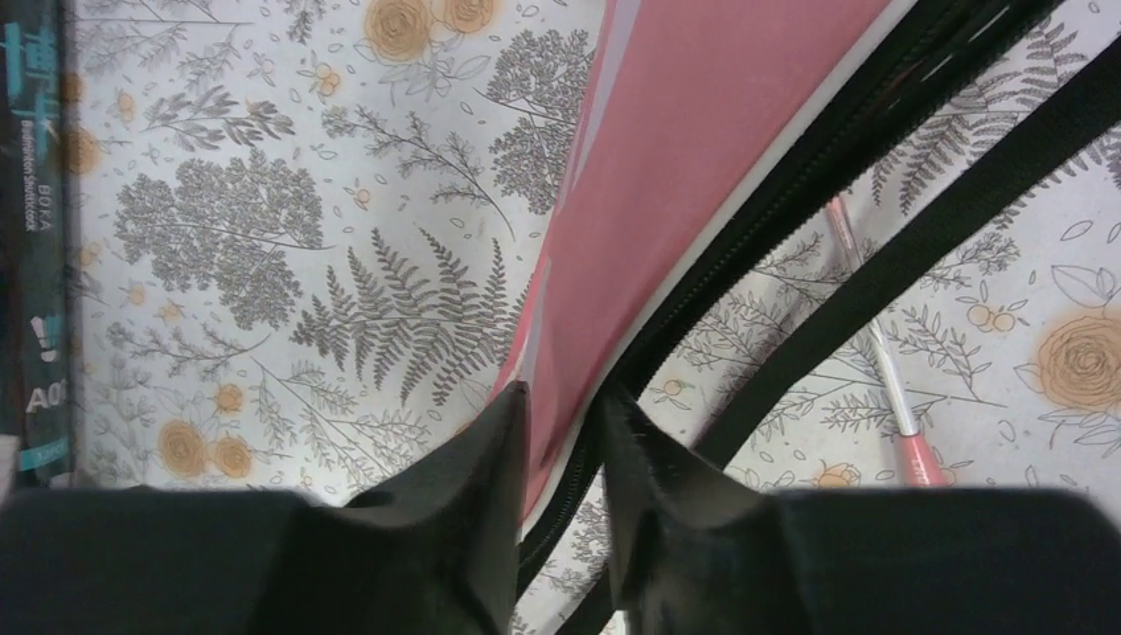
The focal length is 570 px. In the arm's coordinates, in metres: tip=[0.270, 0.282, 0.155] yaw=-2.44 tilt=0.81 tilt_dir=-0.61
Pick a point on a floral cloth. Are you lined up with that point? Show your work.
Floral cloth: at (320, 142)
Going straight down, the gripper lands at: (640, 331)
Gap right in the picture ~ -0.181 m
Gap up in the picture ~ 0.103 m
Picture right, in the arm's axes = (cos(yaw), sin(yaw)) = (cos(-2.44), sin(-2.44)) = (-0.764, -0.645)
Picture up, in the arm's axes = (-sin(yaw), cos(yaw)) = (0.645, -0.764)
Move = gap right * picture right + gap up * picture up = -0.181 * (-0.764, -0.645) + 0.103 * (0.645, -0.764) = (0.205, 0.038) m
Target = tip + move = (0.270, 0.282) + (0.205, 0.038) = (0.475, 0.320) m
Length of the move = sqrt(0.205**2 + 0.038**2) = 0.208 m
Lined up (within 0.02 m)? 0.208 >= 0.02, so no
